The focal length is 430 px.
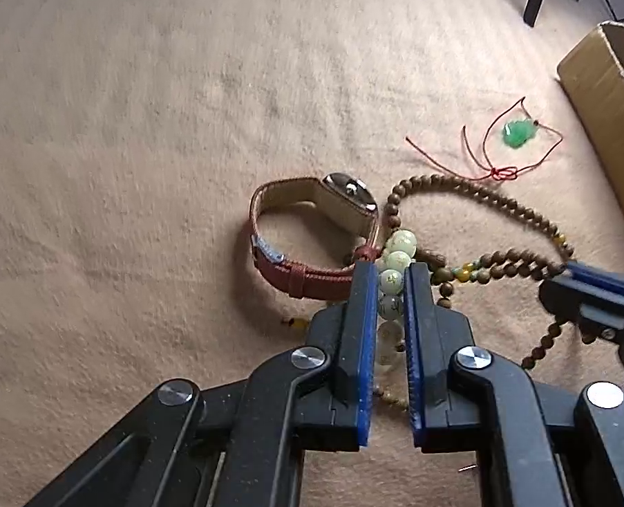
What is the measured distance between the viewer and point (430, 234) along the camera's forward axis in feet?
0.709

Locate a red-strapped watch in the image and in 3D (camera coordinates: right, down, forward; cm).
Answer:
(309, 234), at (-0.1, -0.9, 20.2)

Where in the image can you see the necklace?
[496,200]

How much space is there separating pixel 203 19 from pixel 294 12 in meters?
0.063

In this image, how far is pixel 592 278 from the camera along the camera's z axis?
151 millimetres

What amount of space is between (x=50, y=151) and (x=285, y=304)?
14.2 cm

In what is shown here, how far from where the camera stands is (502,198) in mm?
227

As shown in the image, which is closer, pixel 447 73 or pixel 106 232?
pixel 106 232

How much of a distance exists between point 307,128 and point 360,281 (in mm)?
131

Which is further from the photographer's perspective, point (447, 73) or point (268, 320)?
point (447, 73)

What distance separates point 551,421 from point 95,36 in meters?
0.281

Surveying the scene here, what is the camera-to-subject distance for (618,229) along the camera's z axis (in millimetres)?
245

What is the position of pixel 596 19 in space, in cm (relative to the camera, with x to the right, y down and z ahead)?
(33.3, -26.7, 36.3)

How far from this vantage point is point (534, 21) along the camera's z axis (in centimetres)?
32.1

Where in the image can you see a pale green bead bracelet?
[394, 262]

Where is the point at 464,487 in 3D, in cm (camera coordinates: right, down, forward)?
(6.5, 11.6, 17.3)

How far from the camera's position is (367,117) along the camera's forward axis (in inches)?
9.20

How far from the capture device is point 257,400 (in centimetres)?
7.6

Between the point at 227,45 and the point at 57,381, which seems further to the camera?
the point at 227,45

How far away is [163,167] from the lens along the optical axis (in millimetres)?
198
